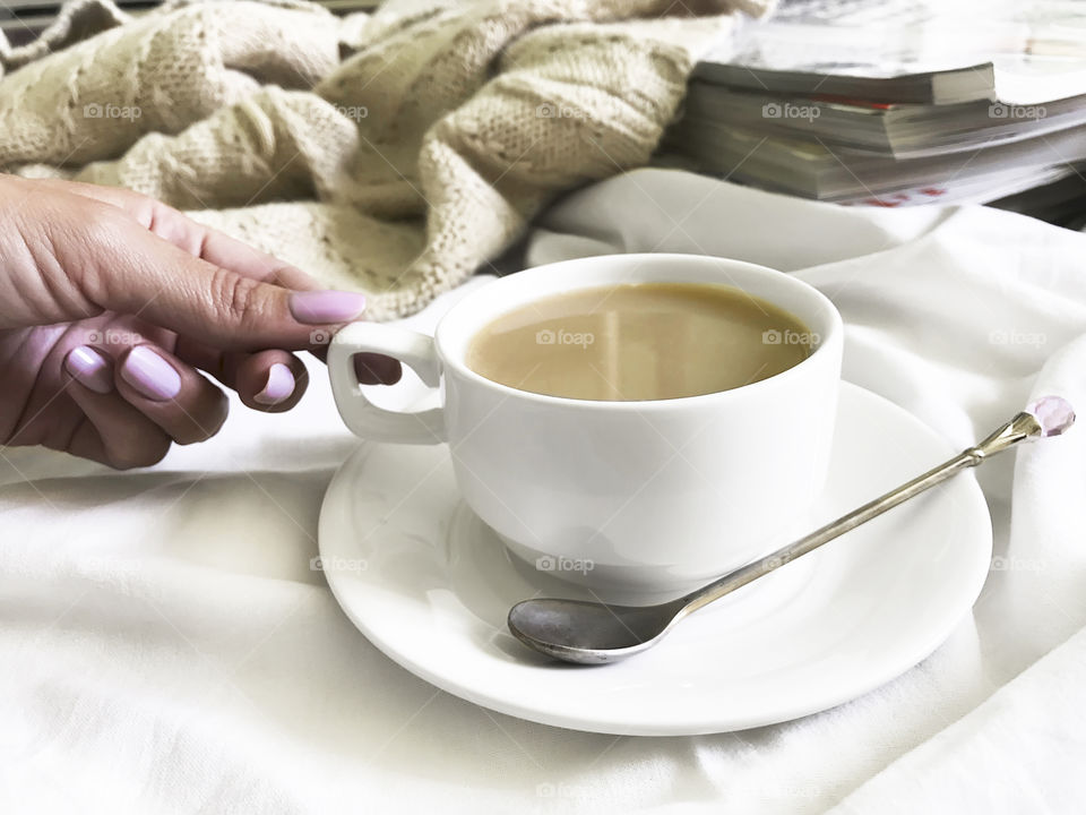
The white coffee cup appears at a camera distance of 31.6cm.
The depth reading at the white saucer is 31.7cm.
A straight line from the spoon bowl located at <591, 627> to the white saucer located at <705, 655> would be 2.5cm long.
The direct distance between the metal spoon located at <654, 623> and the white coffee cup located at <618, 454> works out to 3.7cm.
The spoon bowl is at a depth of 31.9cm.
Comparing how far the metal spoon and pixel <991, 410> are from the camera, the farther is pixel <991, 410>.
